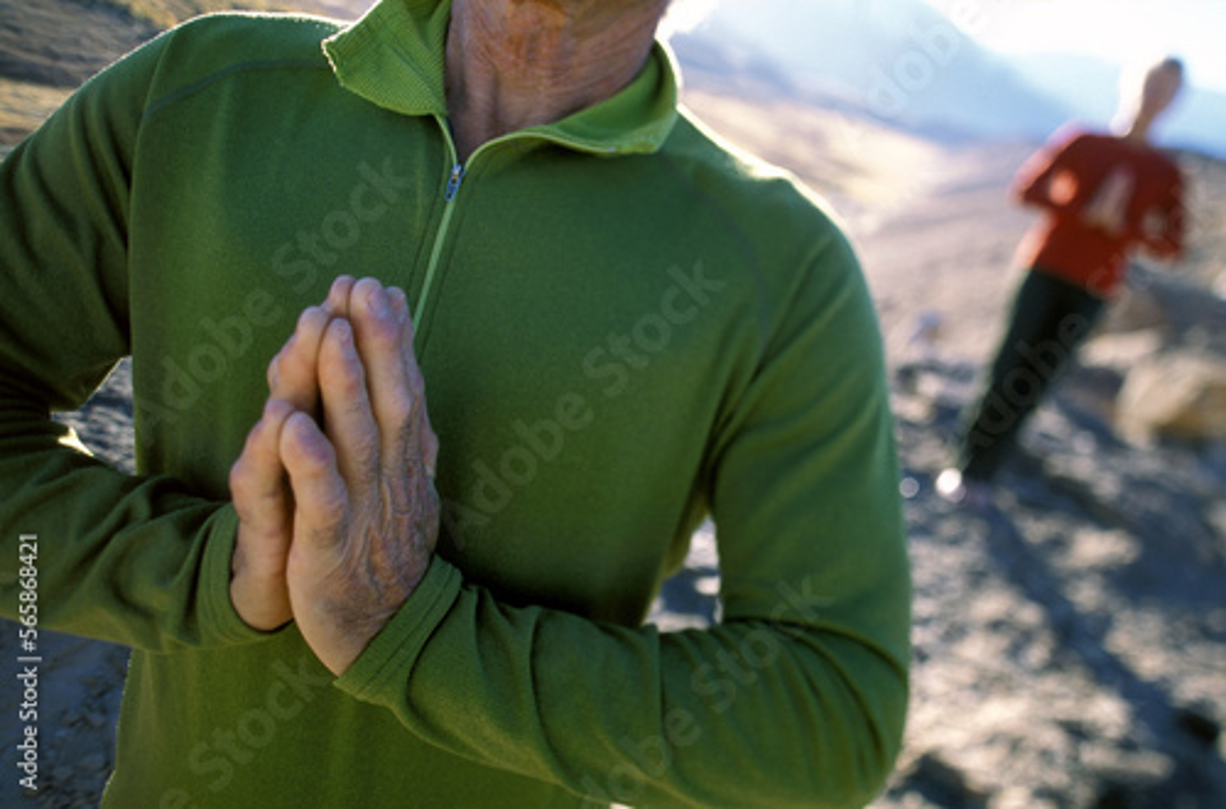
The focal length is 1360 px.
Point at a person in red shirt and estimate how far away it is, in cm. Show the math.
Location: (1070, 265)
Edge pixels: (957, 501), (1173, 60)
Size in pixels = sqrt((1173 - 957)^2 + (501 - 60)^2) = 491 px
Physical size ≈ 165.9 cm
Distance from the camera = focal length * physical size / size in pixels = 1360 * 165.9 / 491 = 459.5 cm
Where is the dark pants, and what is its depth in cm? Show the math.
Location: (1026, 366)
Edge pixels: (969, 479), (1067, 283)
Size in pixels = sqrt((1067 - 969)^2 + (479 - 283)^2) = 219 px
Physical size ≈ 76.0 cm
Distance from the camera = focal length * physical size / size in pixels = 1360 * 76.0 / 219 = 472.0 cm
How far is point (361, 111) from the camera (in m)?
2.027
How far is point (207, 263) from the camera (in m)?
1.981
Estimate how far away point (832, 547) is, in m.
1.937
